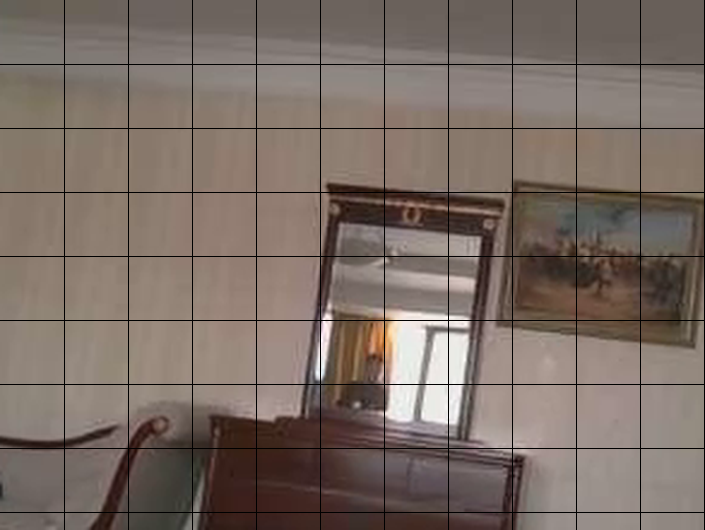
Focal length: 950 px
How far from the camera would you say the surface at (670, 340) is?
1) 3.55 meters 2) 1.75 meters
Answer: 1
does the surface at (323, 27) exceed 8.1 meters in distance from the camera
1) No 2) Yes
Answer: 1
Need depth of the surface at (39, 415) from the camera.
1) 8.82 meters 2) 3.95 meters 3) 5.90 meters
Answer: 2
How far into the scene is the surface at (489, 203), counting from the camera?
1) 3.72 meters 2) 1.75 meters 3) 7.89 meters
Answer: 1
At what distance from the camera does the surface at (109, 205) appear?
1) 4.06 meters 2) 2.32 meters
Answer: 1
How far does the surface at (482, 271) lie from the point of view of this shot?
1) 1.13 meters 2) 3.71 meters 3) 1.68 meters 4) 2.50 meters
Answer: 2
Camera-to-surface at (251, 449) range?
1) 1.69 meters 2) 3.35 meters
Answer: 2
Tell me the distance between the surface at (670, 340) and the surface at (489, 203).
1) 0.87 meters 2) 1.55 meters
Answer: 1
